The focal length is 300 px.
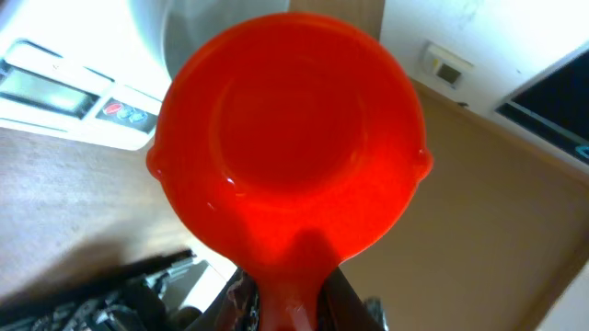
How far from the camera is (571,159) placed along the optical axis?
80.8cm

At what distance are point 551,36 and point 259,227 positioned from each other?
66.9 centimetres

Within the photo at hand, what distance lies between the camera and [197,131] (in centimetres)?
8.5

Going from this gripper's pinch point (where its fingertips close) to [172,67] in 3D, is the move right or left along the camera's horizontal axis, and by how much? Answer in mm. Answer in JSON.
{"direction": "left", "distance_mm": 90}

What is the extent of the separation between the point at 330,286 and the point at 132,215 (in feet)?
1.32

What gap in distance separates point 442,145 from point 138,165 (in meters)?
0.80

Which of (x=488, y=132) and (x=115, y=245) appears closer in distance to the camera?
(x=115, y=245)

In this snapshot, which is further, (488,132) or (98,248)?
(488,132)

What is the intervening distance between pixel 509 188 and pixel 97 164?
944mm

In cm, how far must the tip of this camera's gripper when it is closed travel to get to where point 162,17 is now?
21.2

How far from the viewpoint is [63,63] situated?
0.19 metres

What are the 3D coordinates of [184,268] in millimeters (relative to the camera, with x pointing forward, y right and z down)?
(610, -227, 211)

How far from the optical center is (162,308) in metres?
0.47

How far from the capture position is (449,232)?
32.23 inches

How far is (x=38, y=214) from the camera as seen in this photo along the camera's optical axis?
0.28 metres

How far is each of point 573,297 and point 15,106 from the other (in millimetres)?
1109

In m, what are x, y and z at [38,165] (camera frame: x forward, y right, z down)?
(0.246, -0.214, -0.001)

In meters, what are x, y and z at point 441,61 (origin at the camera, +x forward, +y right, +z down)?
(0.724, 0.356, -0.256)

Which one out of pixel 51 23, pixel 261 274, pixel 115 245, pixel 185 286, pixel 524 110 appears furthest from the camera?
pixel 524 110

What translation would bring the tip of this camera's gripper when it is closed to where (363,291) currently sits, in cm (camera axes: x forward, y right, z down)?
(74.7, 19.2, 32.0)

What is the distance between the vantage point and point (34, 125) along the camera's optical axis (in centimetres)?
20.7

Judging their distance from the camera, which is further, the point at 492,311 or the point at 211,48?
the point at 492,311

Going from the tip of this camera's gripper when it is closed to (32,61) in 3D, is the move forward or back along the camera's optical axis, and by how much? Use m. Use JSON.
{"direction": "forward", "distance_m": 0.083}

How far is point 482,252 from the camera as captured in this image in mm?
798

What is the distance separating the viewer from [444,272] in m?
0.81

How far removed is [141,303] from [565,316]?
979 millimetres

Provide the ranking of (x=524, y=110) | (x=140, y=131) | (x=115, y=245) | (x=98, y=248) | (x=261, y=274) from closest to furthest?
(x=261, y=274) < (x=140, y=131) < (x=98, y=248) < (x=115, y=245) < (x=524, y=110)
